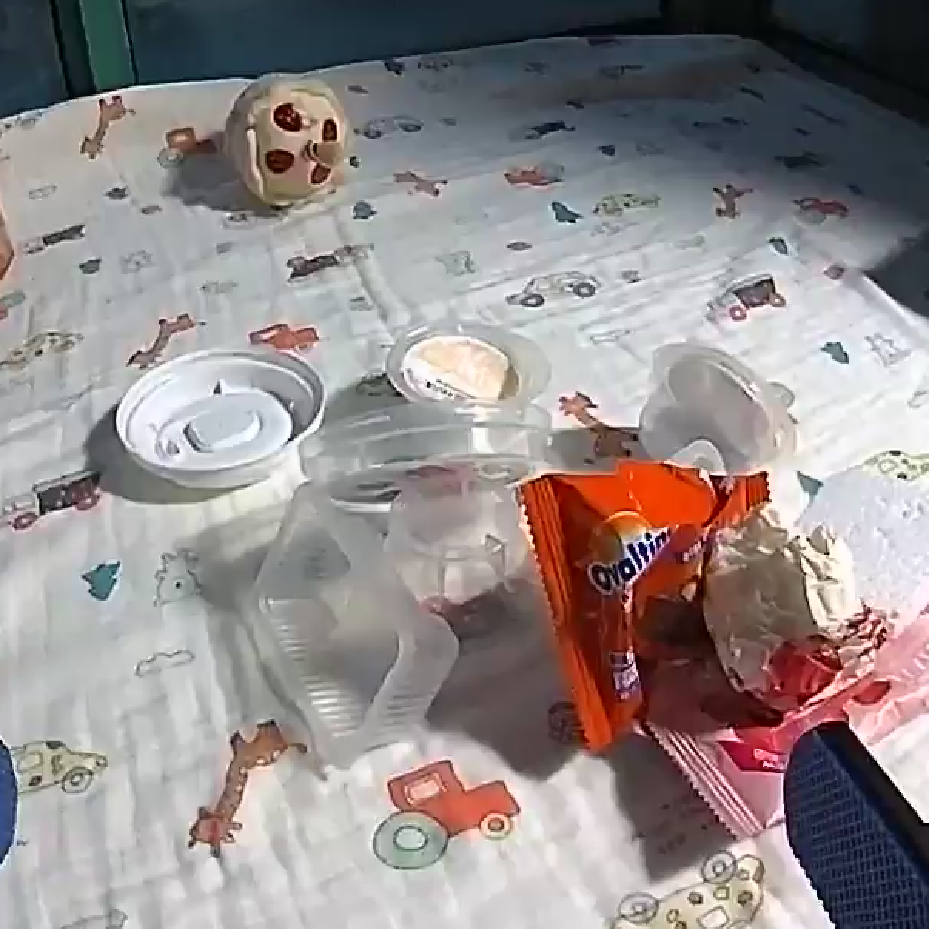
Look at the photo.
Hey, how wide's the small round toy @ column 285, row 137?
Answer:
roughly 8.0 cm
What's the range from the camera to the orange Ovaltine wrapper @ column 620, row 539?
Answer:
Roughly 25.6 cm from the viewpoint.
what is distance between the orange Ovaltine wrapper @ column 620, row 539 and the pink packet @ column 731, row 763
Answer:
Close to 7.6 cm.
